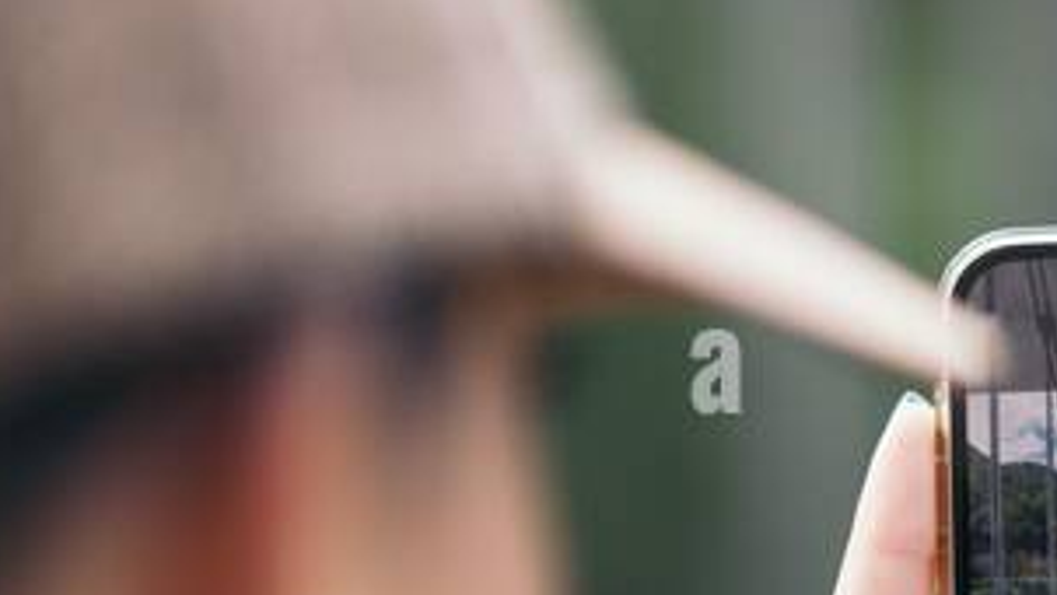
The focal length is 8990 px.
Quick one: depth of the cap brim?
114.9 centimeters
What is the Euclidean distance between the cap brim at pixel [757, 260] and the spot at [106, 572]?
10.5 centimeters
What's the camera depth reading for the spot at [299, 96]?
108.8 centimeters
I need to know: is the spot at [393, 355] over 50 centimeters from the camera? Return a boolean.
true
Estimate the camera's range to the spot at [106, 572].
108.9 centimeters
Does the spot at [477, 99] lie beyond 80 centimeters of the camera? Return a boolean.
true
